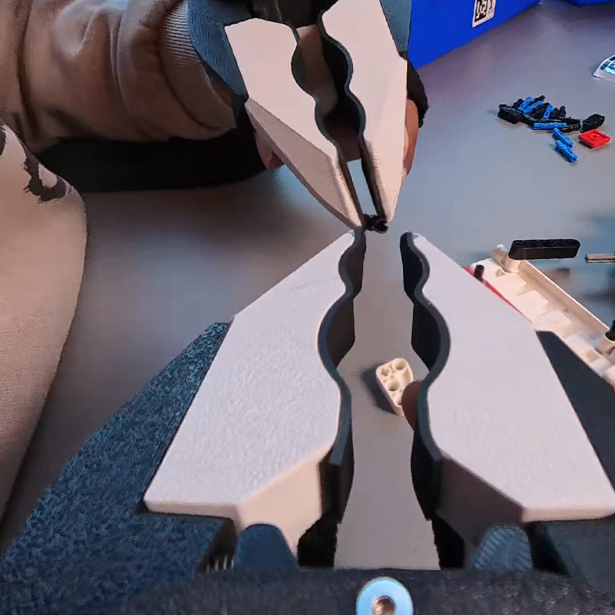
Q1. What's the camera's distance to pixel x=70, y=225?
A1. 12.2 in.

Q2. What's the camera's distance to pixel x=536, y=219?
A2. 10.6 in.

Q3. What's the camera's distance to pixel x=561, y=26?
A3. 18.3 in.

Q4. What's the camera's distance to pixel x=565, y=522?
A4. 2.3 in.

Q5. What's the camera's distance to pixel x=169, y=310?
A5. 10.7 in.

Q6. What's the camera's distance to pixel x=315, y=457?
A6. 2.8 in.

